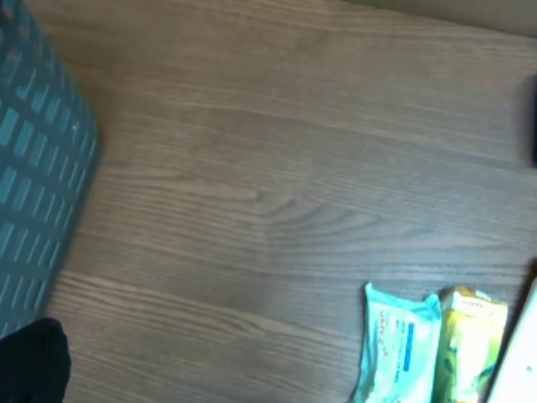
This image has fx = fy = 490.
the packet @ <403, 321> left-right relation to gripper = right
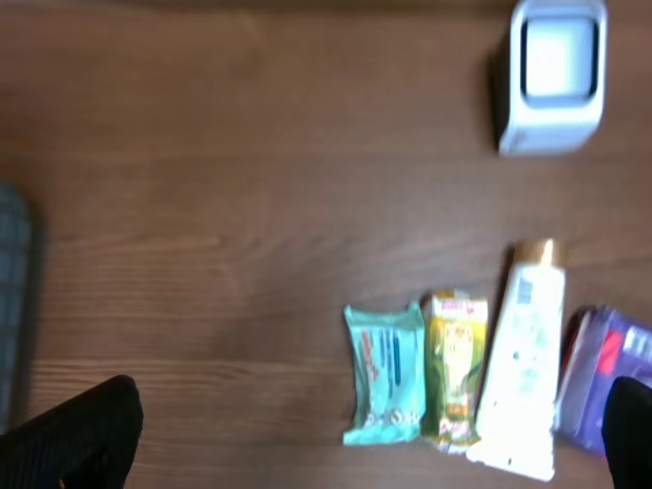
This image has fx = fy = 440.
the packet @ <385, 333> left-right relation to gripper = right
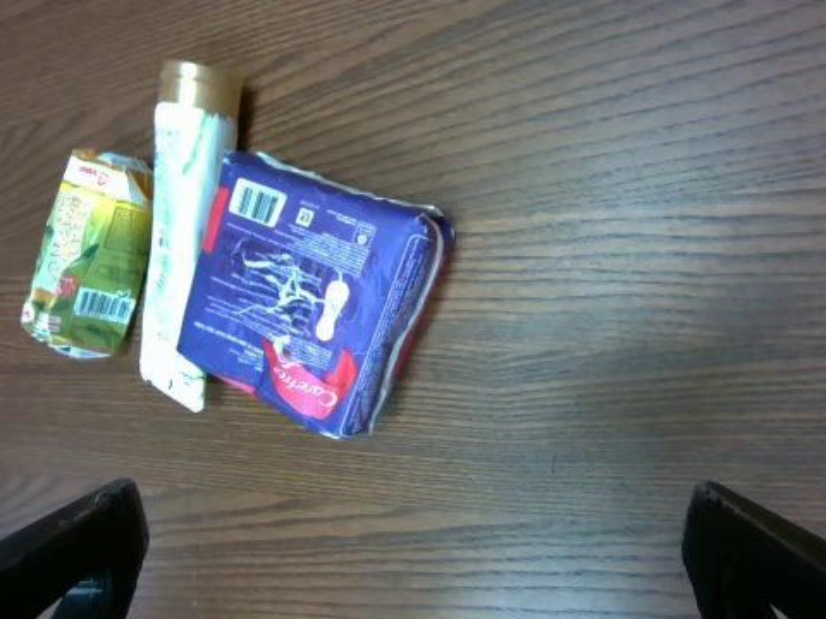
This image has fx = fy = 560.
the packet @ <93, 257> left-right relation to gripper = left
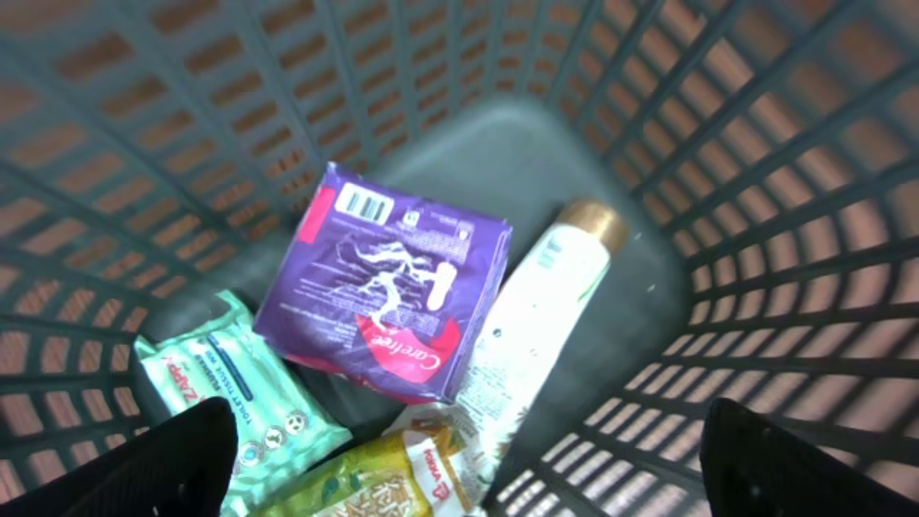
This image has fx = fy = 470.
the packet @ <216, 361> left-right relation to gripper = left
